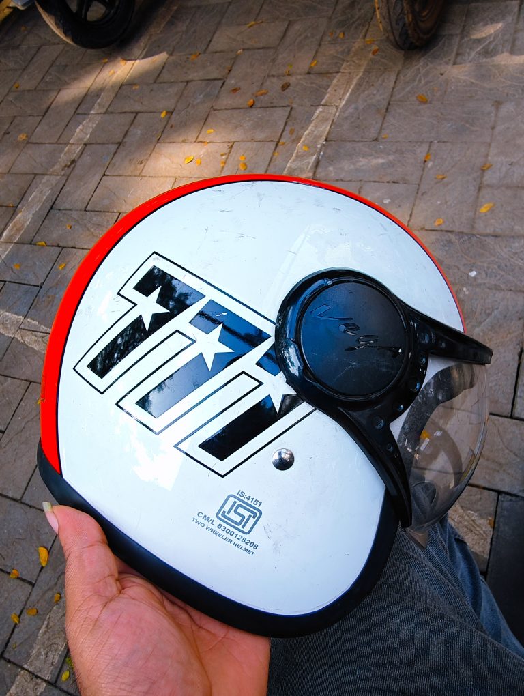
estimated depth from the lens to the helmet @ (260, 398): 44.1 cm
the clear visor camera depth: 47.4 cm
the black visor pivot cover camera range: 44.1 cm
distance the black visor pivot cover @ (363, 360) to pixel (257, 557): 11.9 cm
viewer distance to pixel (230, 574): 43.8 cm
